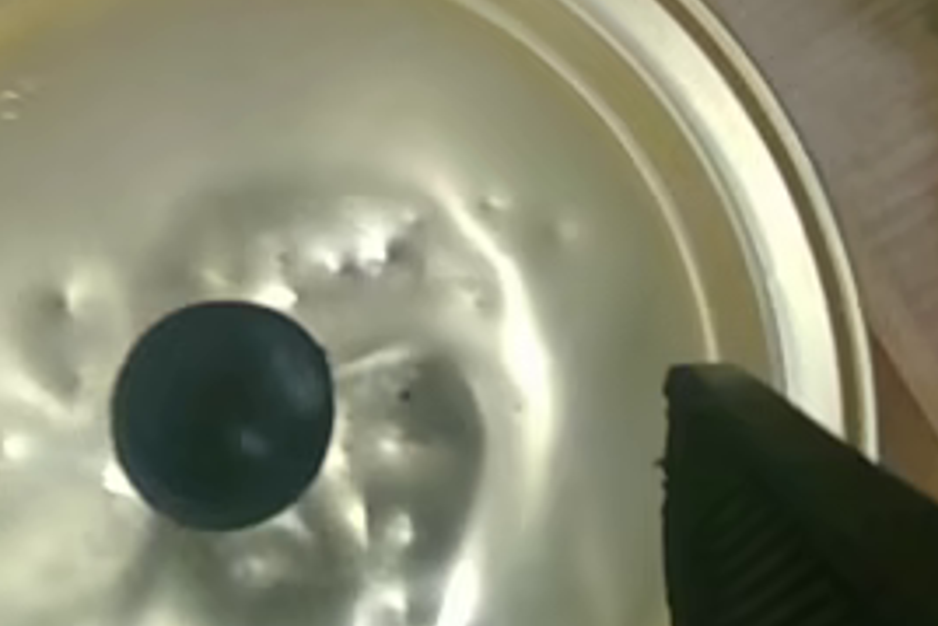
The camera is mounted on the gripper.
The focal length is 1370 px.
Treating the picture as a map oriented with north at the top, which is further south: the black knob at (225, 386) or the lid? the black knob
In standard image coordinates, where y grows downward, which of the black knob or the lid has the smaller y value? the lid
